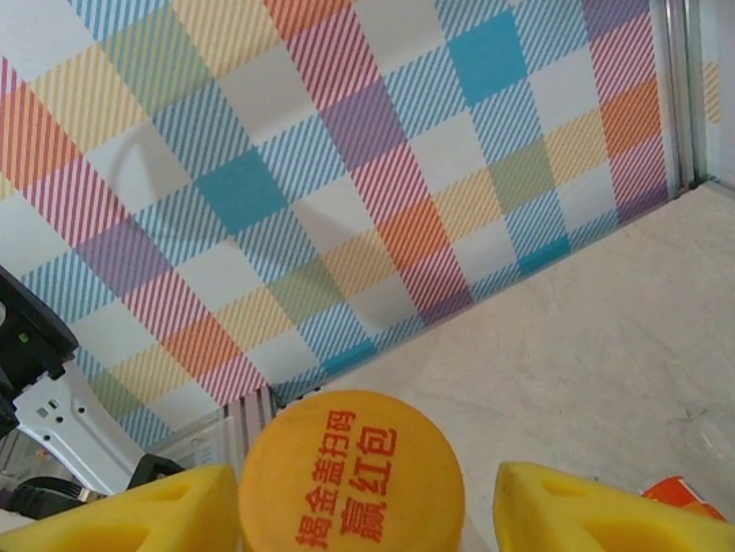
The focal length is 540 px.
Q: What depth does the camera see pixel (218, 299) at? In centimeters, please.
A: about 74.1 centimeters
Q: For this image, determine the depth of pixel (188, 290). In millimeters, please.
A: about 722 millimeters
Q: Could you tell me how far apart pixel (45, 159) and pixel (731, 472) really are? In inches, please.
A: about 29.4 inches
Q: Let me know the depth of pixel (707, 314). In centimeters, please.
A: about 61.2 centimeters
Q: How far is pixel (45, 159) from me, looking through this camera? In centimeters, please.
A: about 59.9 centimeters
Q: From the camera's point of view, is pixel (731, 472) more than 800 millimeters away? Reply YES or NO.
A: NO
